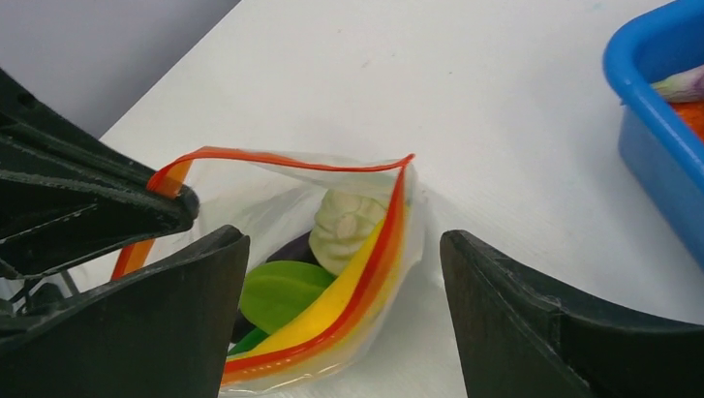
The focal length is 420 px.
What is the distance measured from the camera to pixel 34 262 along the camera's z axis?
0.183 metres

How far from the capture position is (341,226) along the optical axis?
0.302 metres

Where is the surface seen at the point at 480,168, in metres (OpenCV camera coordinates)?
(0.126, -0.030, 0.409)

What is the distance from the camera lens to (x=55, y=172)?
16.2 cm

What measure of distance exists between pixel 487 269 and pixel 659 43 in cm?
28.8

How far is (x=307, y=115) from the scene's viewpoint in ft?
1.634

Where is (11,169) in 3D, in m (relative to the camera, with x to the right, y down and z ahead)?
(-0.129, -0.011, 0.155)

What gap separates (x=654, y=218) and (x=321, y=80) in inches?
14.67

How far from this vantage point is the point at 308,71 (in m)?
0.527

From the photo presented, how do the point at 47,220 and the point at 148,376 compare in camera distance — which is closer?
the point at 148,376

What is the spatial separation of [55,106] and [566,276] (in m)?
0.662

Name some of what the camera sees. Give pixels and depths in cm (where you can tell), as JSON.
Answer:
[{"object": "yellow banana", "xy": [349, 280]}, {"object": "pale bumpy round fruit", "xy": [349, 222], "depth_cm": 30.3}]

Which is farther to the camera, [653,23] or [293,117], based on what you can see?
[293,117]

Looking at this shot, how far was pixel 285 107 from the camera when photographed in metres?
0.514

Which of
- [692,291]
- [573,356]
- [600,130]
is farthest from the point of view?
[600,130]

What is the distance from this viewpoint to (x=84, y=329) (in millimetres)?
61

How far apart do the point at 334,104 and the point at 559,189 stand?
0.853 feet

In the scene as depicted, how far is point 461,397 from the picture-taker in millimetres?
339
